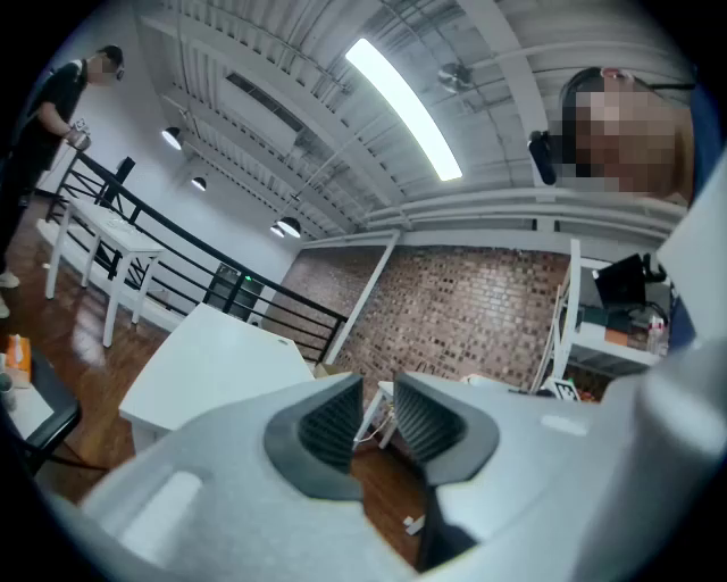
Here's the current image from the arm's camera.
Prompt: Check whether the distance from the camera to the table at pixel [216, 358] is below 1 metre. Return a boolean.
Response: true

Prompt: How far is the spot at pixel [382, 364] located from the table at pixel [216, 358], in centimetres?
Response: The distance is about 154.2 centimetres.

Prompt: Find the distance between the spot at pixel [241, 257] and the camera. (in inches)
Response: Looks like 168.5 inches.

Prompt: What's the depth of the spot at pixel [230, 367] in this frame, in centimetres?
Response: I'd estimate 42.4 centimetres.

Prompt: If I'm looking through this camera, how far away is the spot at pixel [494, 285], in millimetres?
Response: Roughly 1304 millimetres from the viewpoint.

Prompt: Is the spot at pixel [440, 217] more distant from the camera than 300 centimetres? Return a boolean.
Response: false

